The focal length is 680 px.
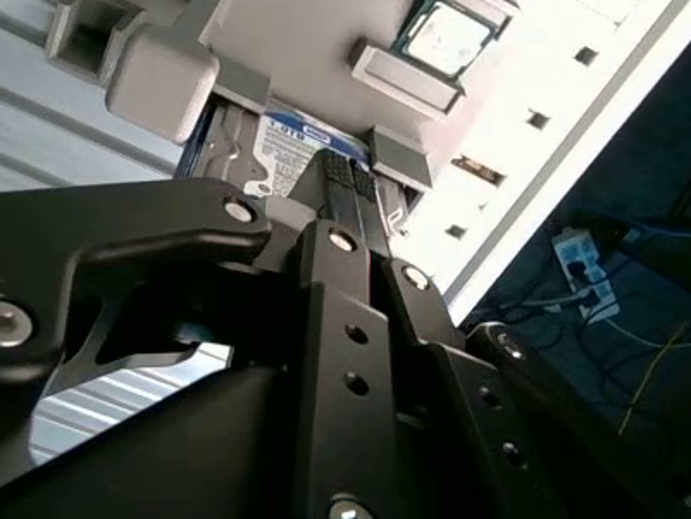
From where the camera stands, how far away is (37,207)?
0.09 m

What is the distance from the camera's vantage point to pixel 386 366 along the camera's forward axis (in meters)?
0.09

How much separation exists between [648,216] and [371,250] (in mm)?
1359

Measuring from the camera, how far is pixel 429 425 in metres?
0.10

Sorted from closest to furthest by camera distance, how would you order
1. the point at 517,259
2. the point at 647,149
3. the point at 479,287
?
the point at 479,287 → the point at 647,149 → the point at 517,259

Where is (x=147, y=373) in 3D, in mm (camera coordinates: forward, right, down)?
(477, -141, 81)

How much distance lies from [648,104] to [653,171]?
0.453 feet

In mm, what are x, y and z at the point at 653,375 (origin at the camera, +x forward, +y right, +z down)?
(1599, 699, 262)

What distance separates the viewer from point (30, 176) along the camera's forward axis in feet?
1.27

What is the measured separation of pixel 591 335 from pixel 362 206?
1499 millimetres

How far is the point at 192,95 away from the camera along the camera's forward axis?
211 mm

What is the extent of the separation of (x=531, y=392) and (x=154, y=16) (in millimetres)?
290

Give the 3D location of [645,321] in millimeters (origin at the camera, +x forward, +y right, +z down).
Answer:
(1507, 642, 133)

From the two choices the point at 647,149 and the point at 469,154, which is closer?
the point at 469,154

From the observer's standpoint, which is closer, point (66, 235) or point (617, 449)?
point (66, 235)

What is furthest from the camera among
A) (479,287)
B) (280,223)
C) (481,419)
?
(479,287)

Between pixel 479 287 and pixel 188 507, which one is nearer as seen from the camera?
pixel 188 507

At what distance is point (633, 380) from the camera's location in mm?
1615

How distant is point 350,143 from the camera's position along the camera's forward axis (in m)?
0.35

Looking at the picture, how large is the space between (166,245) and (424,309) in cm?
4.8

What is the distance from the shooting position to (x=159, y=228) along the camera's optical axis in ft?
0.32

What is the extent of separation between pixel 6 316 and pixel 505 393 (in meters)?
0.07

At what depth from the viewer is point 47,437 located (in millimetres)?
511
